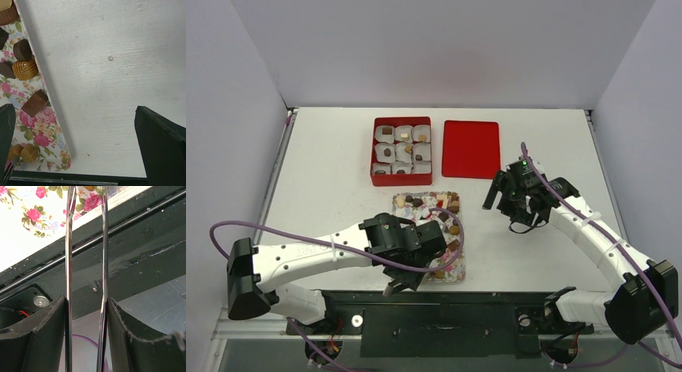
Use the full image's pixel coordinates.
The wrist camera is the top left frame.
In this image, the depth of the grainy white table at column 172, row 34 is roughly 23 cm.
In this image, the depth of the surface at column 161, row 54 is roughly 24 cm.
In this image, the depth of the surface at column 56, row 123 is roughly 32 cm.
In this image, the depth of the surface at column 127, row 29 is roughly 24 cm.
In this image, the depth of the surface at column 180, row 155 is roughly 9 cm.
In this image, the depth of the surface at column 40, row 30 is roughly 27 cm.
